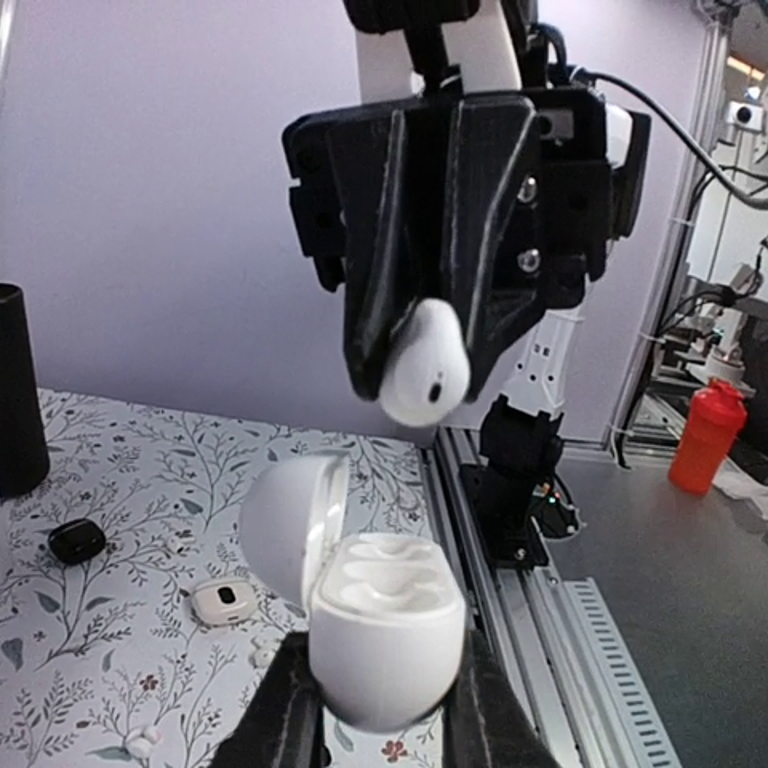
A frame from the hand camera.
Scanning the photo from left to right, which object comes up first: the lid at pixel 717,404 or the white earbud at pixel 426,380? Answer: The white earbud
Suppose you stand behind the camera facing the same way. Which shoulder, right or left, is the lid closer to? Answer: Right
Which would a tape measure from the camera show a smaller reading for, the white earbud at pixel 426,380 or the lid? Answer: The white earbud
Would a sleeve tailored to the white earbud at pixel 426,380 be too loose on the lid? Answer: No
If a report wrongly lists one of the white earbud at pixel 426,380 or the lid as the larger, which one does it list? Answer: The white earbud
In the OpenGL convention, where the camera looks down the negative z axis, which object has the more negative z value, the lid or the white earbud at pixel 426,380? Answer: The lid
